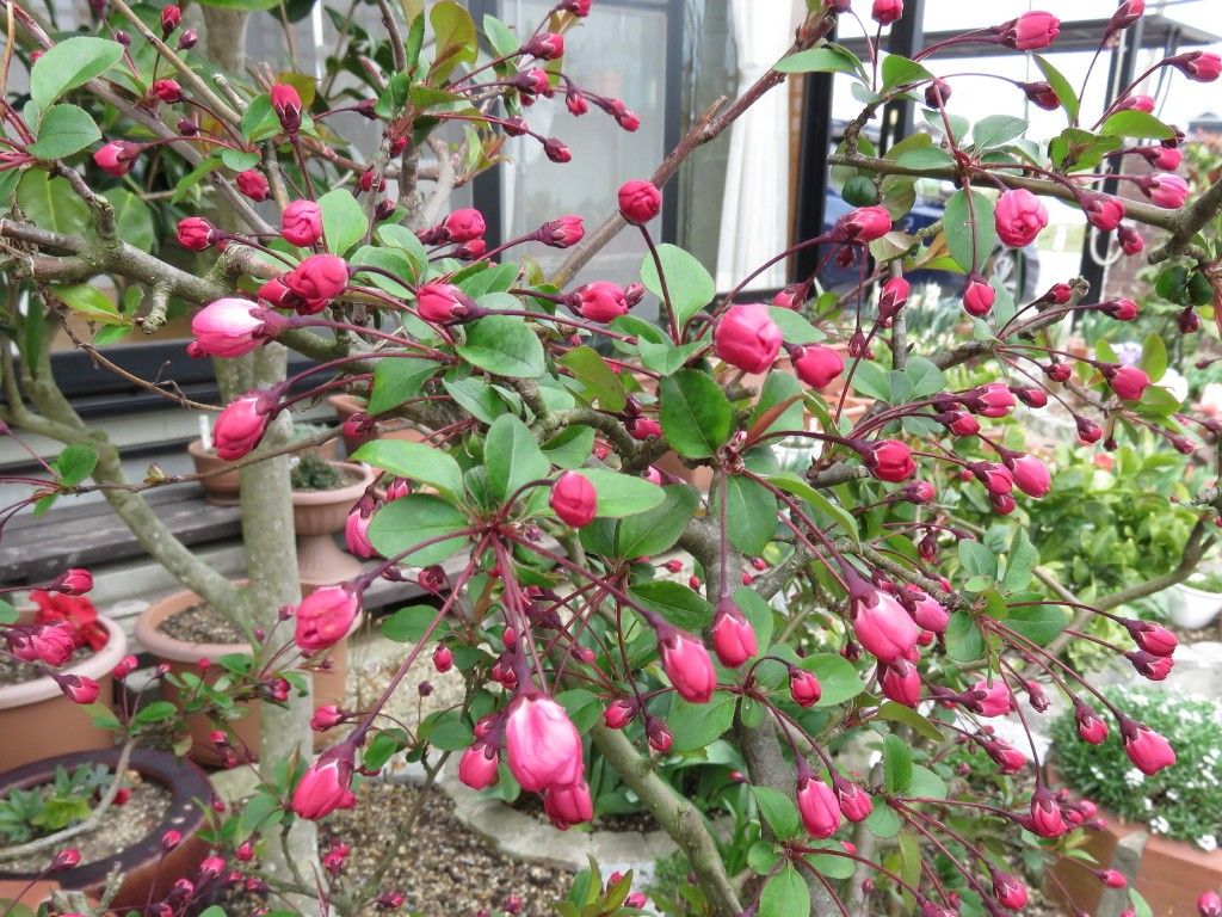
The physical width of the terracotta pot @ (x=192, y=657) comes out to 29 centimetres.
Comparing the terracotta pot @ (x=192, y=657) and the green leaf @ (x=413, y=463), the smaller distance from the camera belongs to the green leaf.
